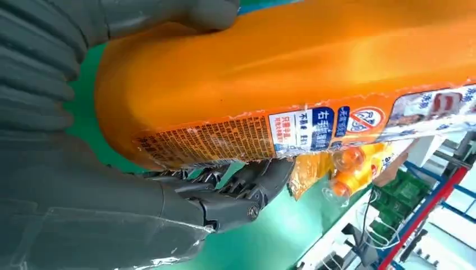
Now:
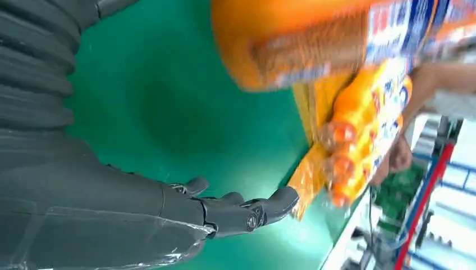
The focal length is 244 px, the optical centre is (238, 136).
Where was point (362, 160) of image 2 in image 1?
[373, 154]
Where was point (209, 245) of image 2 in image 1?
hidden
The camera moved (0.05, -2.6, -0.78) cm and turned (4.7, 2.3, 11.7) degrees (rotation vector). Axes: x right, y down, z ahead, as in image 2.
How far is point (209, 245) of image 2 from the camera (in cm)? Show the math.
Match in image 1: hidden, so can't triangulate
Depth ≈ 31.6 cm
